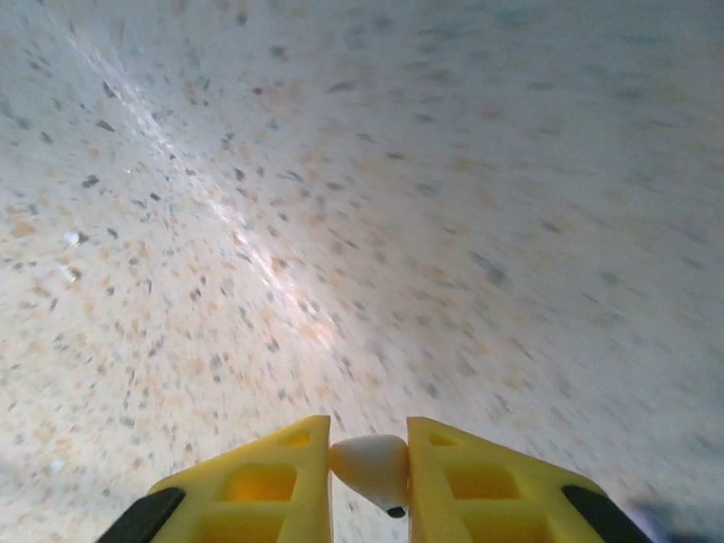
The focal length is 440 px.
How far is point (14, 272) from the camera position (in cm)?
11.4

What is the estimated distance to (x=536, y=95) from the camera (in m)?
0.087

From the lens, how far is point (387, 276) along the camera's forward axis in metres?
0.107

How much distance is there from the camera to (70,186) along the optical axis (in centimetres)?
10.2

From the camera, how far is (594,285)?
10.5 centimetres

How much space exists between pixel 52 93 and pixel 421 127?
7.8cm

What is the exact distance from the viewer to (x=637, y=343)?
0.365ft

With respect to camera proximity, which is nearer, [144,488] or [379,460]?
[379,460]

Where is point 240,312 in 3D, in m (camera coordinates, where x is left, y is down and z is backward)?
(0.032, 0.010, -0.115)

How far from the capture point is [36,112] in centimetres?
9.5

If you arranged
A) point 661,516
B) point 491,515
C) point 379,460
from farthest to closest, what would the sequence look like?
point 661,516 > point 379,460 > point 491,515

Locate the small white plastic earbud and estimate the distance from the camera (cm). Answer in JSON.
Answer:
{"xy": [373, 466], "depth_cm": 8.3}

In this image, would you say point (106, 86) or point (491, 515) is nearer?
point (491, 515)

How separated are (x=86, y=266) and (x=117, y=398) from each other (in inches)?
1.76

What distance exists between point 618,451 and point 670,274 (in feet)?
0.193

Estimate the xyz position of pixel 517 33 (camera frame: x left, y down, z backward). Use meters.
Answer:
(-0.029, -0.045, -0.082)

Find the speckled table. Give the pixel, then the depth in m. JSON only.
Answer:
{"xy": [339, 226], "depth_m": 0.102}

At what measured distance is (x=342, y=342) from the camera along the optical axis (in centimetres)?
11.7

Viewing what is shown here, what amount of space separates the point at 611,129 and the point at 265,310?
0.088 meters
